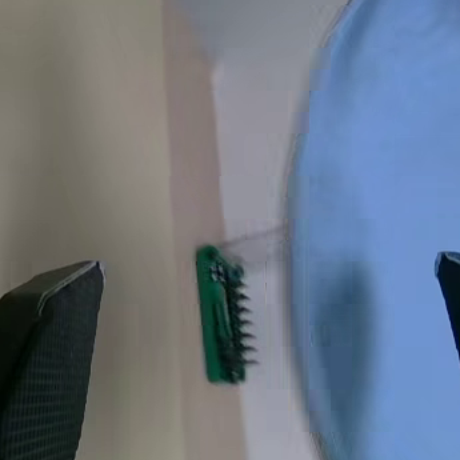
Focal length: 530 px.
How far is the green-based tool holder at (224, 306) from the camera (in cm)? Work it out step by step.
True span: about 15.3 cm
Endpoints: (219, 250), (232, 383)
Span in pixels = sqrt((232 - 219)^2 + (383 - 250)^2) = 134 px
Depth = focal length * true span / span in pixels = 530 * 15.3 / 134 = 60.5 cm
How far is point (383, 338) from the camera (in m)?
0.115
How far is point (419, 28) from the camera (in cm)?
13.2
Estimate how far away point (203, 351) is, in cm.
56.0
